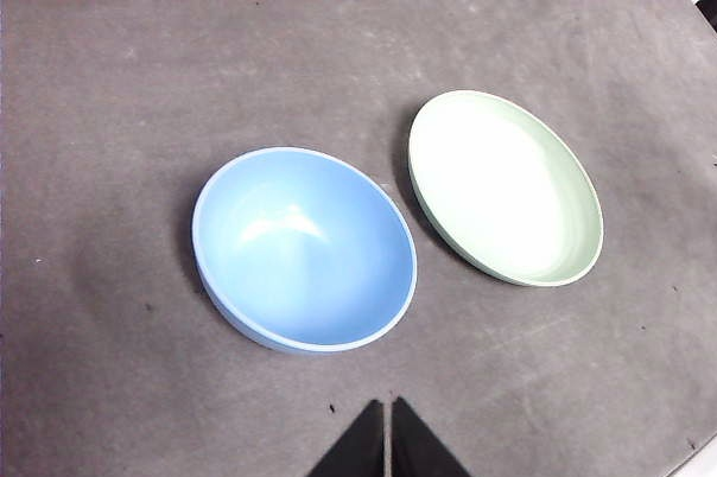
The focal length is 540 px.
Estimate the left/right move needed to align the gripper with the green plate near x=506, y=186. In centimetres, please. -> Roughly 10.8 centimetres right for the green plate near x=506, y=186.
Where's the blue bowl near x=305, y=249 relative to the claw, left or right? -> Left, as far as I can tell.
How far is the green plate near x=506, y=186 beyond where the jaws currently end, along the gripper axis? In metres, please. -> It's 0.397 metres.
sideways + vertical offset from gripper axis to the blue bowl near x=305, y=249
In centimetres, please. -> The alignment correction needed for the blue bowl near x=305, y=249 in the tool frame is 5.8 centimetres left and 3.5 centimetres down.
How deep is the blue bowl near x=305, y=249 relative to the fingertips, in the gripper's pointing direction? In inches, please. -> 9.8 inches from the fingertips.
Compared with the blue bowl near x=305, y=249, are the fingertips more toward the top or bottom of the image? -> The fingertips are closer to the bottom edge than the blue bowl near x=305, y=249.
